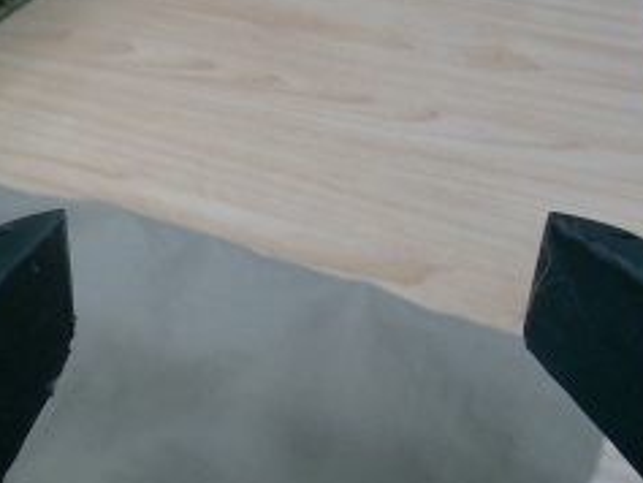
Q: The cloth at (x=237, y=394) is how far from the camera?
A: 17.0 centimetres
Q: Work out which of the surface at (x=524, y=4) and the surface at (x=514, y=394) is closer to the camera.
A: The surface at (x=514, y=394)
Q: Using depth, how far is the cloth at (x=237, y=394) from the surface at (x=1, y=329)?
A: 11.0 centimetres
Q: please estimate depth for the surface at (x=44, y=481)
A: 15.0 centimetres
